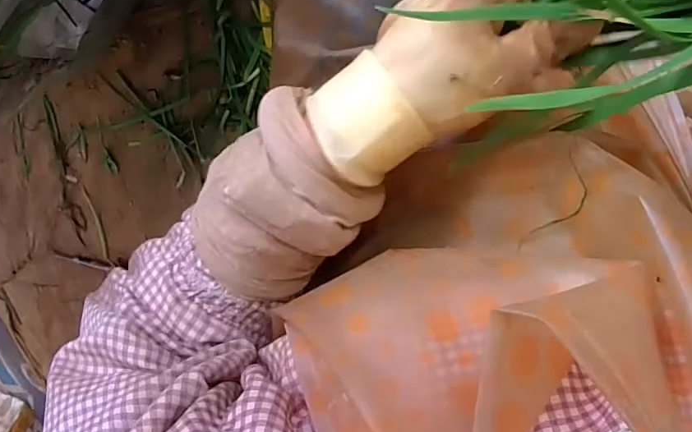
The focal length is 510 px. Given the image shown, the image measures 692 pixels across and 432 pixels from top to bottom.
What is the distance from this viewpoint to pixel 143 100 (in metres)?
0.626

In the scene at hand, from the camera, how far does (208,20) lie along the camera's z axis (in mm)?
562

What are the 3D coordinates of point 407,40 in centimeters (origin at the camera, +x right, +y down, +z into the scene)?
(2.3, -7.1, 19.5)

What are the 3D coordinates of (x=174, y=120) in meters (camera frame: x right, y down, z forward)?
(-0.232, -0.116, 0.633)

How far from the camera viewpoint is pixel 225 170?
0.224 m

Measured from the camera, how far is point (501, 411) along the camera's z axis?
0.142 m

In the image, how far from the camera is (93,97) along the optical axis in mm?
642

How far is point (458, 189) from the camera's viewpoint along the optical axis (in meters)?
0.250

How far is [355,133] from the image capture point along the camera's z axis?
7.87 inches

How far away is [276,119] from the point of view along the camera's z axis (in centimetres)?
22.1

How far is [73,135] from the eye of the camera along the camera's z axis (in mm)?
671
